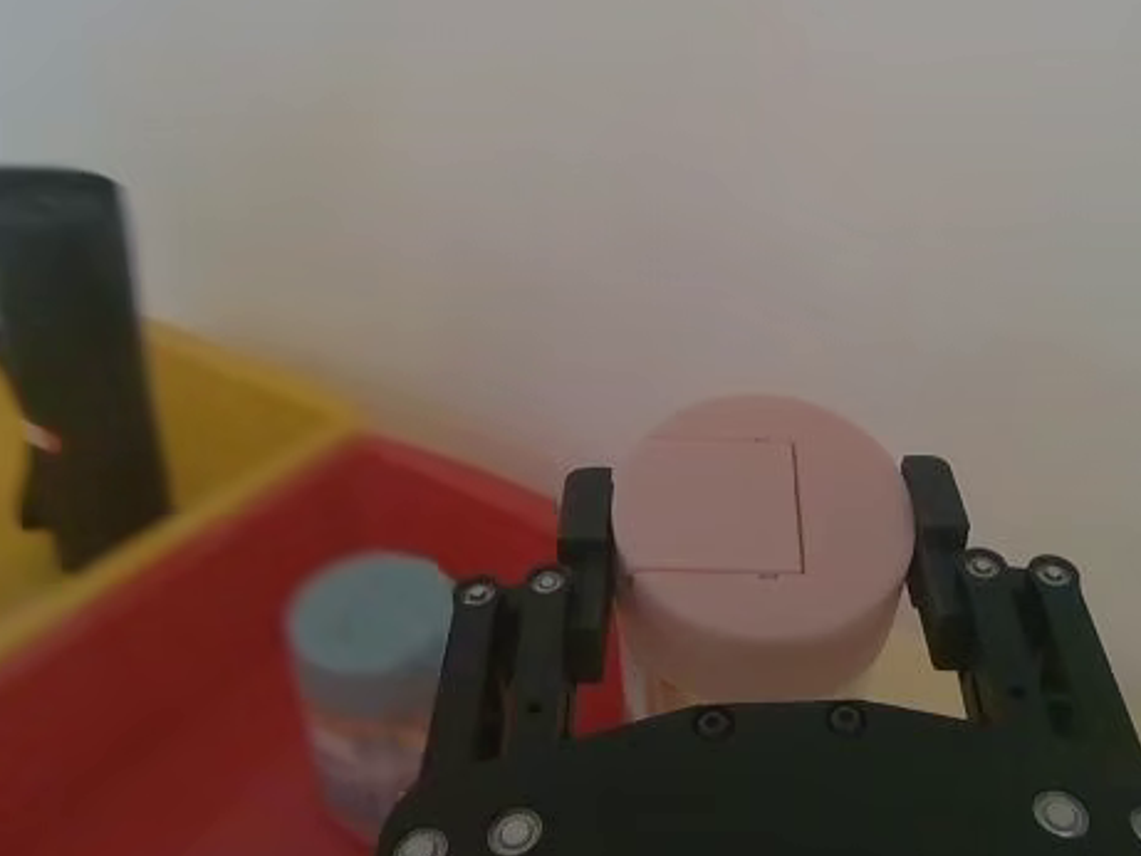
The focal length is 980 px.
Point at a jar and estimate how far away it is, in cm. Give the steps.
Position in the image: (753, 567)
Edges: (620, 563), (911, 534)
Size in pixels = sqrt((911 - 620)^2 + (563 - 534)^2) = 292 px
Actual size: about 4.7 cm
Distance from the camera = focal length * actual size / size in pixels = 980 * 4.7 / 292 = 15.8 cm
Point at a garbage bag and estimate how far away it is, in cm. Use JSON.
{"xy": [73, 355], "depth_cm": 34.8}
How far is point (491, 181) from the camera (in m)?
0.372
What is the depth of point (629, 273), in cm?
35.6
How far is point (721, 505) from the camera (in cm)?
16.0
